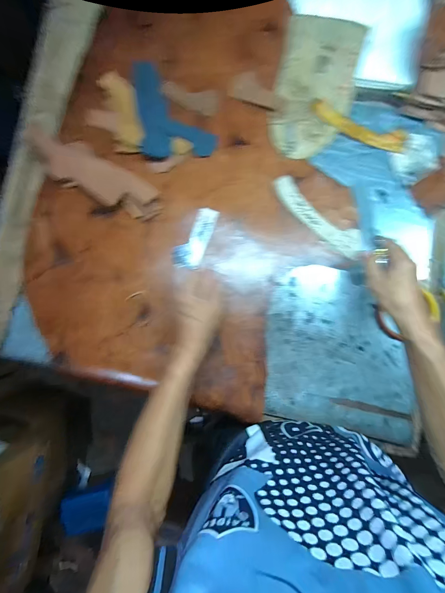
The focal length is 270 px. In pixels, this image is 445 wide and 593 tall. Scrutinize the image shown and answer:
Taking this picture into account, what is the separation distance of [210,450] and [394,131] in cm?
73.8

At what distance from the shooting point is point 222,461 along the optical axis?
431 millimetres

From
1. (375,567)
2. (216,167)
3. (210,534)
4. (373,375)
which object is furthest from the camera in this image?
(216,167)

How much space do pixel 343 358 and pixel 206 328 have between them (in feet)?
0.866

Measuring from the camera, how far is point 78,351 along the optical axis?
51.3 centimetres

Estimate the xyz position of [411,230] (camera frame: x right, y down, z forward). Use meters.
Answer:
(0.353, -0.124, 0.509)

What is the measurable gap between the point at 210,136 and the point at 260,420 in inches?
21.54

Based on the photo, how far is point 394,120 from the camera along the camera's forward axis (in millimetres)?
522

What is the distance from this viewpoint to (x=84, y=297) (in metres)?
0.535

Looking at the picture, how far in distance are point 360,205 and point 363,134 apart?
0.463ft

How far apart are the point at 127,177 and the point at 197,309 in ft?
1.011

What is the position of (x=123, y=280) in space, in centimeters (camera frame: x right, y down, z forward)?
(-19.8, -3.1, 54.1)

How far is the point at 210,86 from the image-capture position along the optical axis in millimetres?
538

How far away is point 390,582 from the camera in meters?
0.192

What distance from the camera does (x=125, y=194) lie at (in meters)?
0.514

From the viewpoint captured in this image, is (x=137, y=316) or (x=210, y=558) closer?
(x=210, y=558)

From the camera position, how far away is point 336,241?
0.519 metres

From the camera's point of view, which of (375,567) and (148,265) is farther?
(148,265)

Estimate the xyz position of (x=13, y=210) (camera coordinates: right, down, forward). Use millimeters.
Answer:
(-411, -168, 535)

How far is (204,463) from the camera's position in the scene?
1.864 ft

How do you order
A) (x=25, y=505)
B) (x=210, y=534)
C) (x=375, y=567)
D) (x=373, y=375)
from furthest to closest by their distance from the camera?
1. (x=25, y=505)
2. (x=373, y=375)
3. (x=210, y=534)
4. (x=375, y=567)

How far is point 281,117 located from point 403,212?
0.969ft

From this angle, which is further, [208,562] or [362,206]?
[362,206]
